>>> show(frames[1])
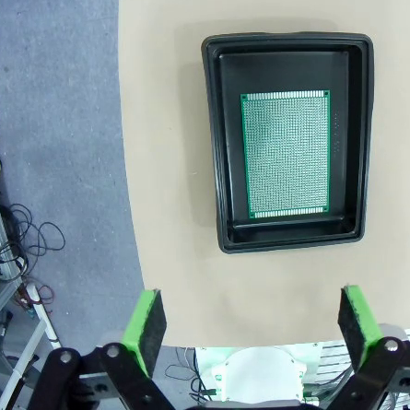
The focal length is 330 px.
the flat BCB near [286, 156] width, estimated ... 7.8 cm
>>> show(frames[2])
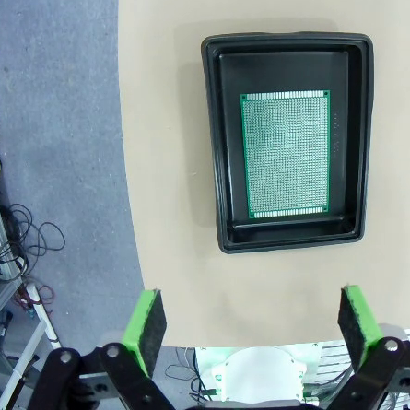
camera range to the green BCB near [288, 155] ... 30.1 cm
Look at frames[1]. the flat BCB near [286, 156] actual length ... 11.8 cm
